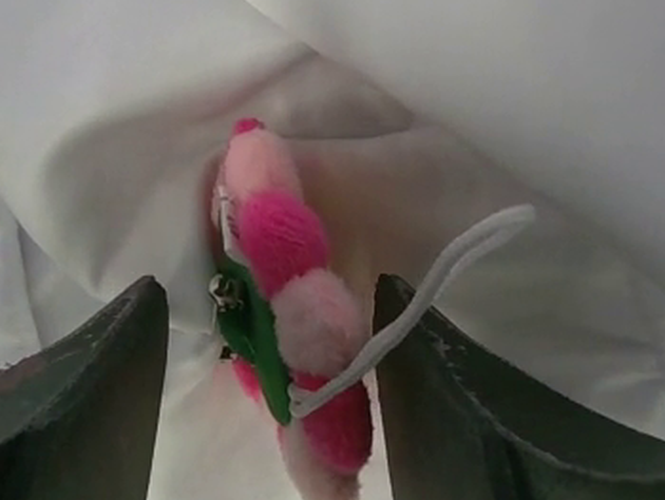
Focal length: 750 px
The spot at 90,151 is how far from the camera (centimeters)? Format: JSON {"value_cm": 15.5}
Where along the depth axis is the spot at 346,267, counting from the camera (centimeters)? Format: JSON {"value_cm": 14.5}
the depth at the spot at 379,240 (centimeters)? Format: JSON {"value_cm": 14.3}
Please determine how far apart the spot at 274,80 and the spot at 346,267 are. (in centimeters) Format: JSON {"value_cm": 3.8}
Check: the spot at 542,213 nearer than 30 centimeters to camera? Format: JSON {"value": true}
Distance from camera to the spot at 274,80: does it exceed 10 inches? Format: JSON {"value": false}
